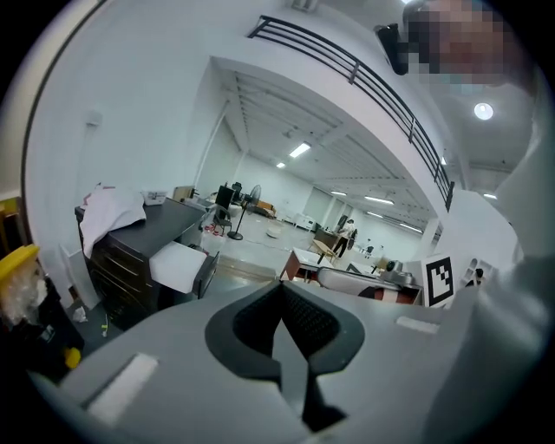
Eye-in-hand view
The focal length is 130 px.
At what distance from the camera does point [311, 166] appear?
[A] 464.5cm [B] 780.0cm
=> [A] 464.5cm
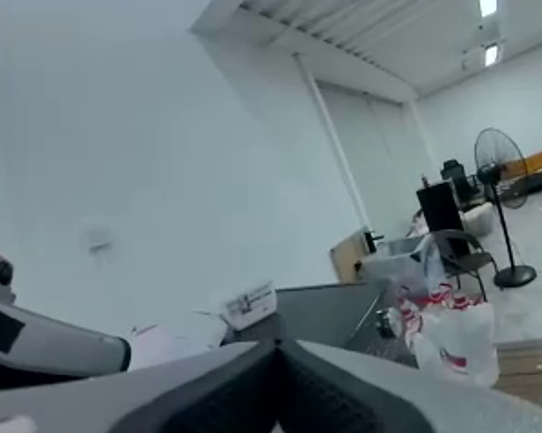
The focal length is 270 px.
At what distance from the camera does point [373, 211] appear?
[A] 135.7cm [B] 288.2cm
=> [B] 288.2cm
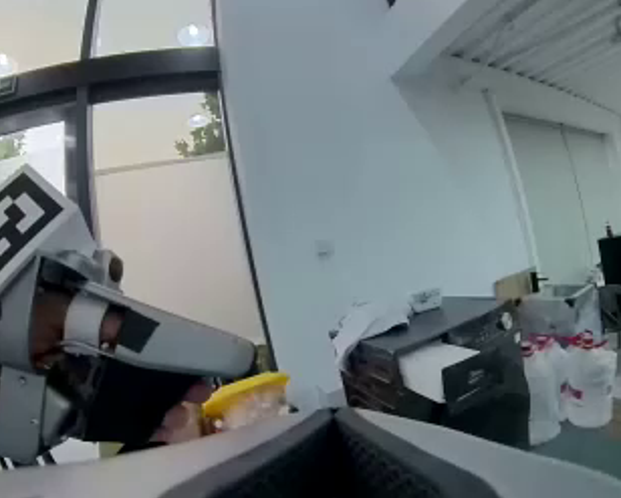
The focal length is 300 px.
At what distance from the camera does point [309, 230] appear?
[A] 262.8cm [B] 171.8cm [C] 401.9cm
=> [B] 171.8cm
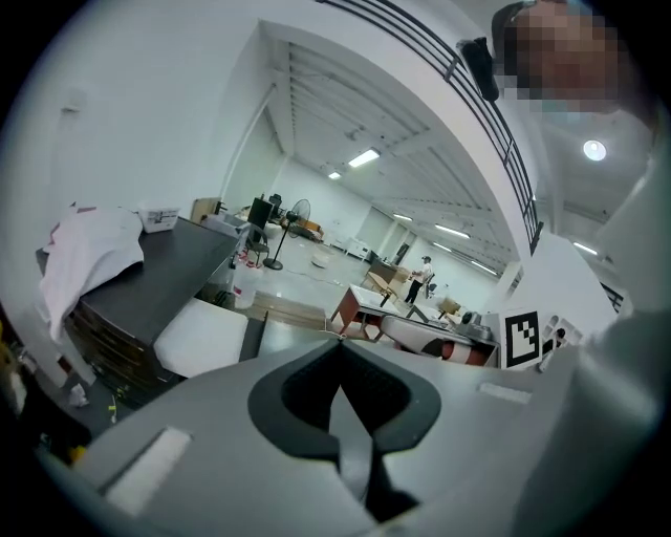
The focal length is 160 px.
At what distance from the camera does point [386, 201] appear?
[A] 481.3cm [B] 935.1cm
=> [A] 481.3cm
